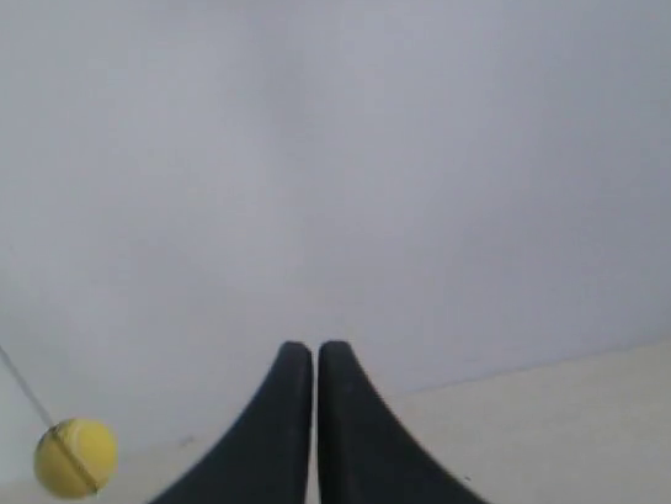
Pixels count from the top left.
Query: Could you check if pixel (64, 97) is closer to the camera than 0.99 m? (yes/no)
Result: Yes.
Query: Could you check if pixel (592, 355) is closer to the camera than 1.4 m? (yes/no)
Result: Yes.
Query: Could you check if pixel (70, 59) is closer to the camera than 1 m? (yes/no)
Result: Yes.
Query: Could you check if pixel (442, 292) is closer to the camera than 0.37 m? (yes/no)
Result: No.
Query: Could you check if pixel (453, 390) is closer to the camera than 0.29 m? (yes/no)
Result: No.
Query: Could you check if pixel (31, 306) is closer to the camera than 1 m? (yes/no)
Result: Yes.
